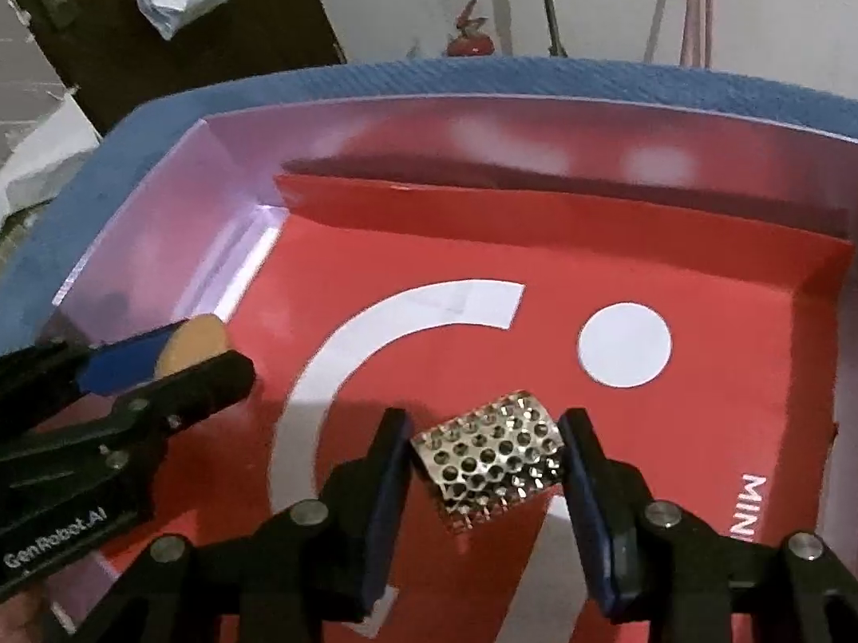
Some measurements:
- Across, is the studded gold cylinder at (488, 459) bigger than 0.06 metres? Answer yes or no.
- No
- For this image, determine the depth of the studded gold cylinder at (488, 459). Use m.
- 0.103 metres
